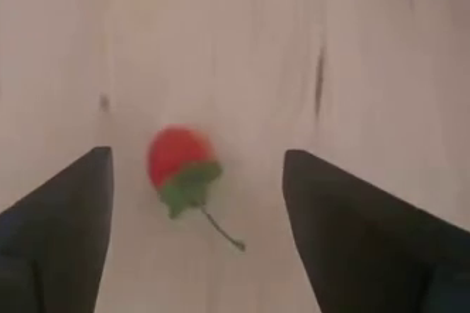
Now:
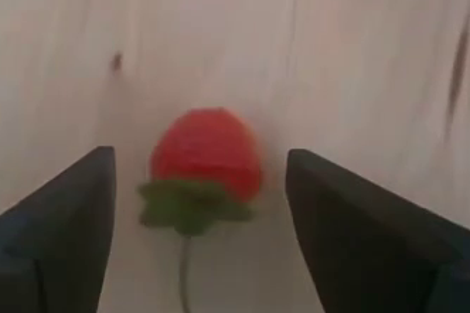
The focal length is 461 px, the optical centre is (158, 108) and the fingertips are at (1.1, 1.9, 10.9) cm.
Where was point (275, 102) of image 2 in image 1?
[209, 117]
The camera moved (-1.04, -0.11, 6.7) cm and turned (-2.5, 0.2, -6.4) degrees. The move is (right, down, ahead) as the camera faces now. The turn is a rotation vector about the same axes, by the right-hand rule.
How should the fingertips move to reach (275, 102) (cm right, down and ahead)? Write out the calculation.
In image 1: (209, 117)
Lens distortion: small
Without the rotation = (209, 117) rotated by (2.5, -0.2, 6.4) degrees = (207, 102)
Parallax in x = 207 - 275 = -68 px
Pixels from centre = 207 - 158 = 49 px
Depth = (focal length · move right - pixels from centre · move ahead) / parallax = (461 · (-1.04) - 49 · 6.7) / (-68) = (-479.44 - 328.3) / (-68) = -807.74 / (-68) = 11.9 cm
Right of the camera = (x - centre x) · depth / focal length = (275 - 158) · 11.9 / 461 = 3.0 cm
Down from the camera = (y - centre y) · depth / focal length = (102 - 108) · 11.9 / 461 = -0.2 cm
From the fingertips = (right, down, depth) - fingertips = (3.0, -0.2, 11.9) - (1.1, 1.9, 10.9) = (1.9, -2.1, 1.0) cm
Would closing now pinch that exact spot? no
